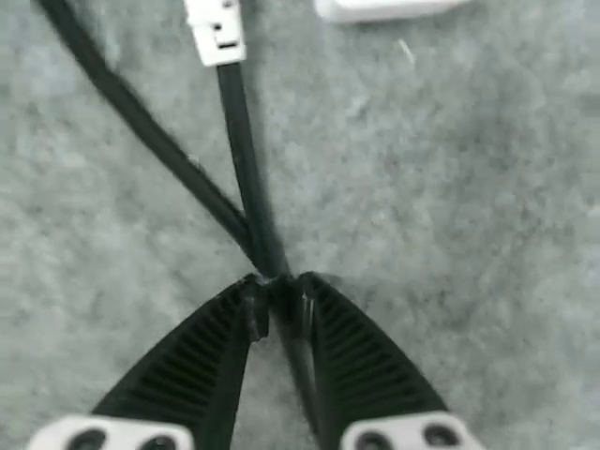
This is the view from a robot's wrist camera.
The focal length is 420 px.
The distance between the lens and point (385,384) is 9.0 centimeters.
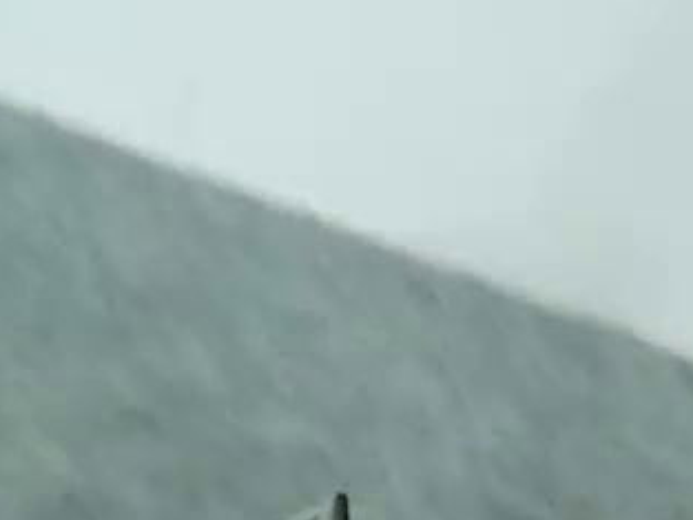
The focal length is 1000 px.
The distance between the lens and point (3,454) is 27.2 centimeters.
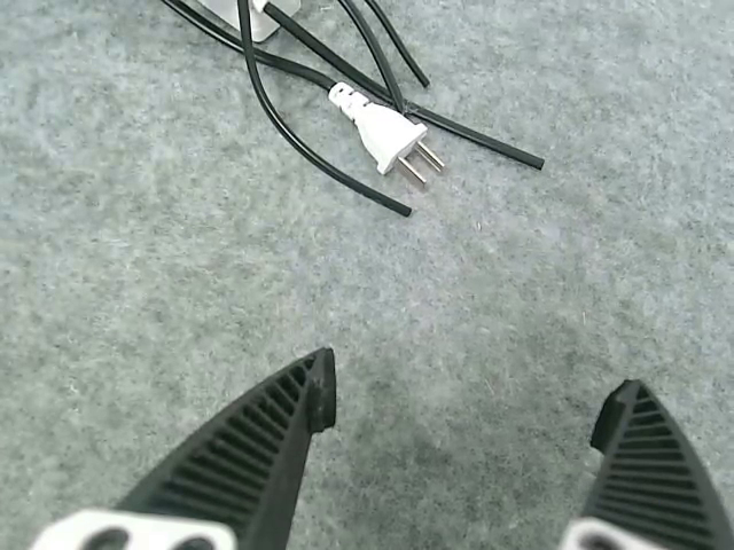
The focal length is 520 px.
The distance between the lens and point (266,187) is 19.2 centimeters.
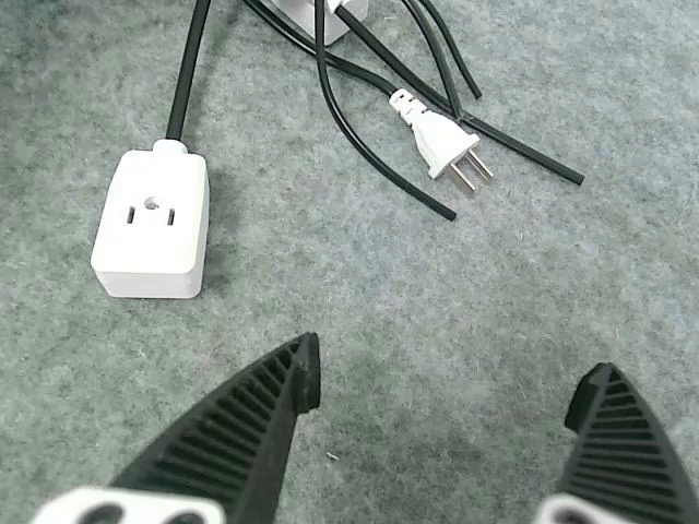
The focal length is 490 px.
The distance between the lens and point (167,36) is 21.1 centimeters.
